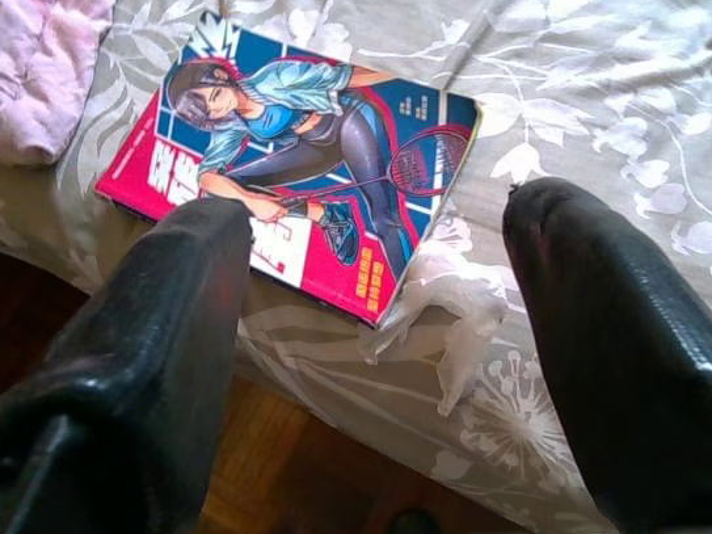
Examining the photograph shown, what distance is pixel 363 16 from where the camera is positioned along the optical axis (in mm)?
368

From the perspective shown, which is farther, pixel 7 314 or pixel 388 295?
pixel 7 314

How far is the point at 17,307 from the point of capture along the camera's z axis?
83.1 centimetres

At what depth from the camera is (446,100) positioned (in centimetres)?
31.5

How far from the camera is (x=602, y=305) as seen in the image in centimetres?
6.5

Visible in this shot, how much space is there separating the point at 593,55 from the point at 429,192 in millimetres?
149

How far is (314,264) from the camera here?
306 millimetres

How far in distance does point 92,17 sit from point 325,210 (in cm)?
24.3

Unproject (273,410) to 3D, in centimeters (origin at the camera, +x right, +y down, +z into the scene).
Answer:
(-11.4, 19.7, 72.4)

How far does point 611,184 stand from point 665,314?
0.279m

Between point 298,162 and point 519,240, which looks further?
point 298,162

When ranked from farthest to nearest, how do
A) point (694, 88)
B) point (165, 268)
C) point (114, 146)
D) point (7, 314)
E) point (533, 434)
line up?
point (7, 314)
point (114, 146)
point (694, 88)
point (533, 434)
point (165, 268)

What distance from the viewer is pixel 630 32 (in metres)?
0.337

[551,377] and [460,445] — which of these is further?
[460,445]

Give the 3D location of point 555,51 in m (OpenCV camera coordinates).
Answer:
(0.131, -0.142, 0.340)

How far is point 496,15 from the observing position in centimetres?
35.5

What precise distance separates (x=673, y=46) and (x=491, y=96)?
0.123 m

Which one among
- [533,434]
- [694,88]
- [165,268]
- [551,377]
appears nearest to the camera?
[165,268]

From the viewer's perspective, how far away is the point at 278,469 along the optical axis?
701 mm

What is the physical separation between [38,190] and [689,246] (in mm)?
424

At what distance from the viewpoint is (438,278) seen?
29.4 cm

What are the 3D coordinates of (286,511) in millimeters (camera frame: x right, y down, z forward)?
(-91, 319, 684)

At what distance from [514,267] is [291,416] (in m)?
0.661
